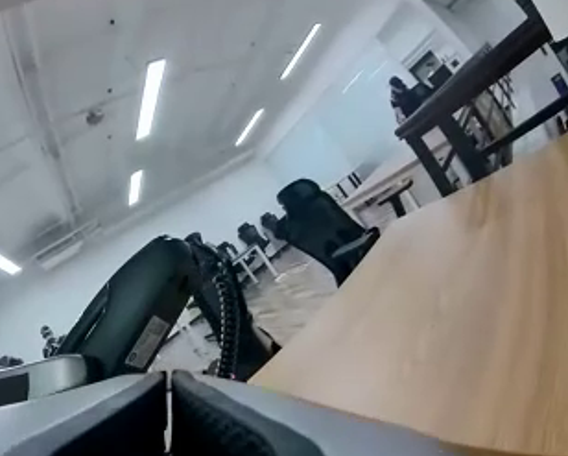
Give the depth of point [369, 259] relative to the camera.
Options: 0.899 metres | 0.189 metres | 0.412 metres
0.899 metres
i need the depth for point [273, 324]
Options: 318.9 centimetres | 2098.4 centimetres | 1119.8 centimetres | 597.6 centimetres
318.9 centimetres
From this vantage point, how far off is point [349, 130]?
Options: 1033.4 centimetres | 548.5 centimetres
548.5 centimetres
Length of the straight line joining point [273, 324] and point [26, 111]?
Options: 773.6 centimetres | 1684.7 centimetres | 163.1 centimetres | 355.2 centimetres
355.2 centimetres
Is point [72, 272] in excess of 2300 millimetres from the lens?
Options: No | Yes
Yes
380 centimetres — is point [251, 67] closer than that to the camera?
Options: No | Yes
No
